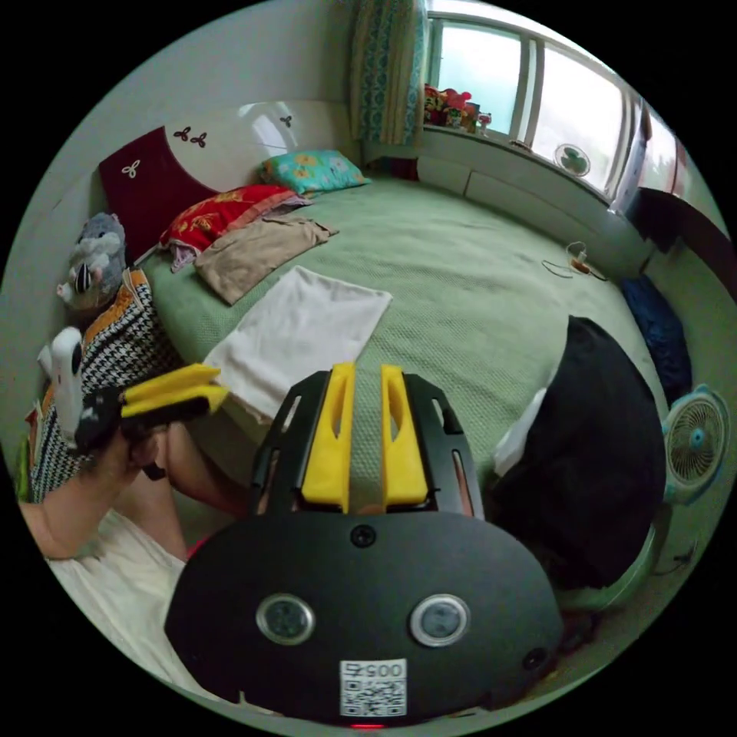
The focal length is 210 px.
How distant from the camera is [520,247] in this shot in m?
0.79

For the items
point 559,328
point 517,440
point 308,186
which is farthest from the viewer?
point 308,186

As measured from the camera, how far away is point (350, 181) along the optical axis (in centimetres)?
105.7

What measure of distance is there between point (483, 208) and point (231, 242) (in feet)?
5.03

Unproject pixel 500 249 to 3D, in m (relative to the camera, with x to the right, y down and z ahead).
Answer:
(0.558, -0.529, 0.736)

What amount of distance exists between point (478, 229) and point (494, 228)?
6.96 inches

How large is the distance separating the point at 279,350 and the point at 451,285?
1.512 feet

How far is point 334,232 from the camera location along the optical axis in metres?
0.65

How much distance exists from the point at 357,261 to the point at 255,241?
36.0cm

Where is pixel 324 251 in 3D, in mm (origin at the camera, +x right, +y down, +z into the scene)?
(-142, -370, 590)

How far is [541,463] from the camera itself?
0.626ft

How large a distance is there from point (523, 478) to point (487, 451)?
0.324ft

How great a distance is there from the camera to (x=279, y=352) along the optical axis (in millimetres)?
400

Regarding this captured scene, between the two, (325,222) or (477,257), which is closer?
(477,257)

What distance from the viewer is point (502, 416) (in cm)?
33.4

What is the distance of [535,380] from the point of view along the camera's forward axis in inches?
14.48

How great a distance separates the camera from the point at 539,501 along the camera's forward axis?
0.18 meters

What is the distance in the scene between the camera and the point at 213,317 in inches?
18.44

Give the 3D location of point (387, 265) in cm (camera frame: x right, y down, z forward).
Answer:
(4.7, -29.9, 55.7)

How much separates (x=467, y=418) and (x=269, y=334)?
420 millimetres

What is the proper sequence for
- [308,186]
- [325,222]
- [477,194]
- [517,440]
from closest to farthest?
[517,440], [325,222], [308,186], [477,194]

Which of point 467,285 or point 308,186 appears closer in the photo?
point 467,285

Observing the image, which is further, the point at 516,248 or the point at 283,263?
the point at 516,248
